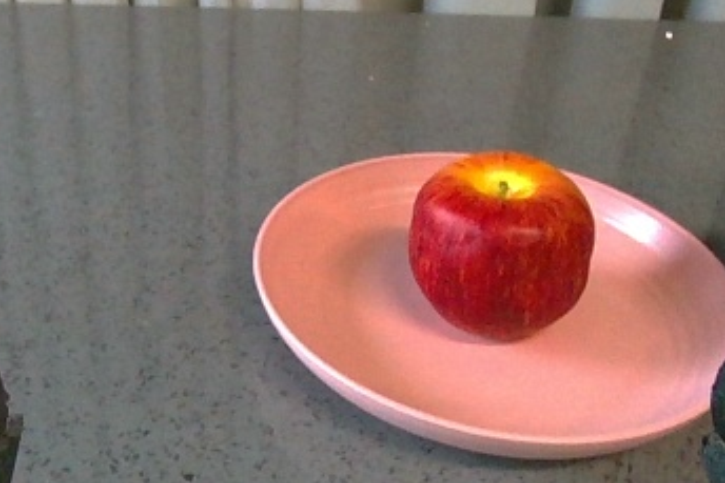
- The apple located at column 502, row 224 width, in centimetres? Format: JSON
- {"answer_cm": 6.7}
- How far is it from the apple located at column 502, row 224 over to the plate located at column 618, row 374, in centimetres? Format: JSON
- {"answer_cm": 7.7}
